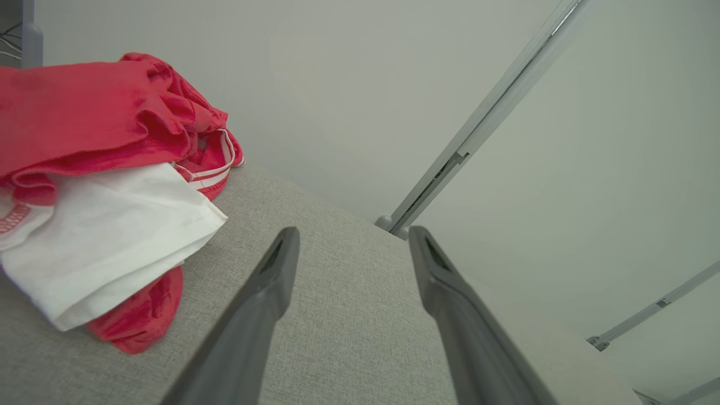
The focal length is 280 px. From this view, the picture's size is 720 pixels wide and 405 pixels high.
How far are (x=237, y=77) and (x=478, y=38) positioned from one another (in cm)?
52.7

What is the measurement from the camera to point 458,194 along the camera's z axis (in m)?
0.752

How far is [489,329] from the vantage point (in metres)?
0.063

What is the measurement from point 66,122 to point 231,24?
544mm

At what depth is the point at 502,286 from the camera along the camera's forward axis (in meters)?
0.916

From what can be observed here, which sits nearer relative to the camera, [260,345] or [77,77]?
[260,345]

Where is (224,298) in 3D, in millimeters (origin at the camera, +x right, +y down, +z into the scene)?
(-98, 78, 200)

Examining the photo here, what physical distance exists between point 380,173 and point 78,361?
642mm

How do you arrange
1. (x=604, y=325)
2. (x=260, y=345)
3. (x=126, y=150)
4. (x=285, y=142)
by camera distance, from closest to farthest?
1. (x=260, y=345)
2. (x=126, y=150)
3. (x=285, y=142)
4. (x=604, y=325)

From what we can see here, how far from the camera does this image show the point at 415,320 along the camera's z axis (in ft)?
0.956

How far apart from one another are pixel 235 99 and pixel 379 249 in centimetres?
50.9

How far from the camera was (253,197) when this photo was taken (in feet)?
1.045

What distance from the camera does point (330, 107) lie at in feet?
2.126

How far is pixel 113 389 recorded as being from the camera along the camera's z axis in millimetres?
131

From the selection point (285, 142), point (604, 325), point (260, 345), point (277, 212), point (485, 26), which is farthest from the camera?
point (604, 325)

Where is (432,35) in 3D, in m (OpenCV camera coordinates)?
(0.152, -0.324, 0.567)

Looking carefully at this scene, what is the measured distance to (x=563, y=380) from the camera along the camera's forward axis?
366 millimetres

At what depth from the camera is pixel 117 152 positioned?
5.75 inches

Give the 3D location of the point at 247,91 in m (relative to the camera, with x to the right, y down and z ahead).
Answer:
(-0.256, -0.231, 0.636)

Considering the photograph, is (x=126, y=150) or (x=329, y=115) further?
(x=329, y=115)

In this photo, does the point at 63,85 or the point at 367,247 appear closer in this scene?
the point at 63,85

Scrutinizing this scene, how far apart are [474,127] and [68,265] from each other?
0.703 meters

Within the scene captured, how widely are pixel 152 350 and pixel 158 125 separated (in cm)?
13.5
